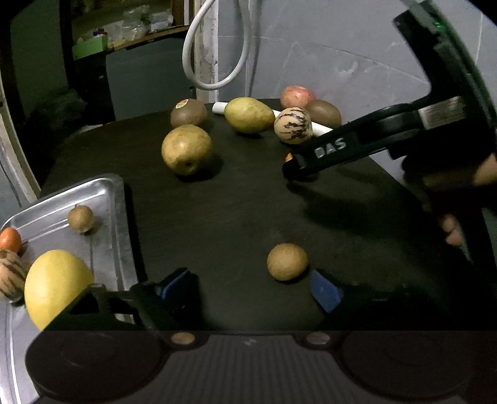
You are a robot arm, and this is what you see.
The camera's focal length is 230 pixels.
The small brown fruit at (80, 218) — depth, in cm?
16.7 cm

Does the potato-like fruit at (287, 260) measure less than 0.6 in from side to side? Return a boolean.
False

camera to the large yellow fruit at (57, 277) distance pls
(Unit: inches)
3.8 in

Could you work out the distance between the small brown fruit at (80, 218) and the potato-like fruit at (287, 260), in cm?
18.2 cm

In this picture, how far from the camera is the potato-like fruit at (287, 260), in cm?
15.1 cm

